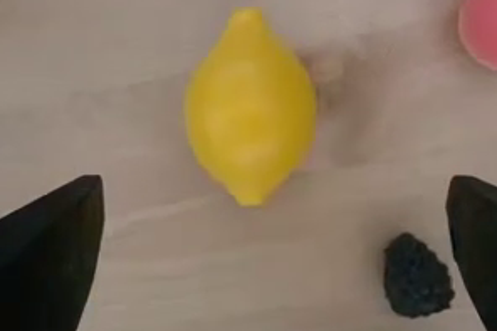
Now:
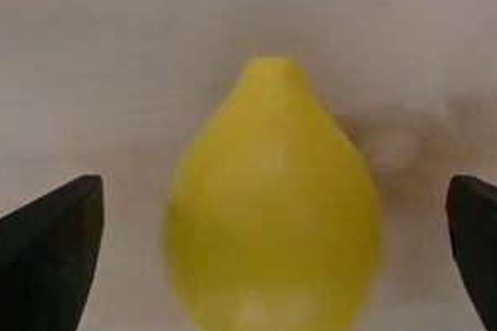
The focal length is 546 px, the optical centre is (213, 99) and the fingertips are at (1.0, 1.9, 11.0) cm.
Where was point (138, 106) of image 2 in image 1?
[166, 53]
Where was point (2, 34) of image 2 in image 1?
[78, 13]
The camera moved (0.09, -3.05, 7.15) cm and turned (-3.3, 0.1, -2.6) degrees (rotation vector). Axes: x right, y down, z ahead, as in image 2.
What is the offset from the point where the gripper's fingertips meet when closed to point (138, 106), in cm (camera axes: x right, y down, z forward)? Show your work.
Same point in image 1: (166, 53)
Lens distortion: small
With the camera's turn undone = (166, 53) rotated by (3.3, -0.1, 2.6) degrees = (168, 19)
Shift in y = 19 - 106 = -87 px
Pixels from centre = 19 - 99 = -80 px
Depth = (focal length * move down - pixels from centre * move ahead) / shift = (546 * (-3.05) - (-80) * 7.15) / (-87) = (-1665.3 - (-572)) / (-87) = -1093.3 / (-87) = 12.6 cm
Right of the camera = (x - centre x) * depth / focal length = (138 - 213) * 12.6 / 546 = -1.7 cm
Down from the camera = (y - centre y) * depth / focal length = (106 - 99) * 12.6 / 546 = 0.2 cm
Offset = (right, down, depth) - fingertips = (-1.7, 0.2, 12.6) - (1.0, 1.9, 11.0) = (-2.7, -1.7, 1.6) cm
Would closing now pinch that exact spot? no
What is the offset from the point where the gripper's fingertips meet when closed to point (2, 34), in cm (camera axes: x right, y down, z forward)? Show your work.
Same point in image 1: (78, 13)
Lens distortion: small
With the camera's turn undone = (78, 13) rotated by (3.3, -0.1, 2.6) degrees = (80, -26)
Shift in x = 80 - 2 = 78 px
Pixels from centre = 80 - 213 = -133 px
Depth = (focal length * move right - pixels from centre * move ahead) / shift = (546 * 0.09 - (-133) * 7.15) / 78 = (49.14 - (-950.95)) / 78 = 1000.09 / 78 = 12.8 cm
Right of the camera = (x - centre x) * depth / focal length = (2 - 213) * 12.8 / 546 = -4.9 cm
Down from the camera = (y - centre y) * depth / focal length = (34 - 99) * 12.8 / 546 = -1.5 cm
Offset = (right, down, depth) - fingertips = (-4.9, -1.5, 12.8) - (1.0, 1.9, 11.0) = (-5.9, -3.4, 1.8) cm
Would closing now pinch that exact spot? no
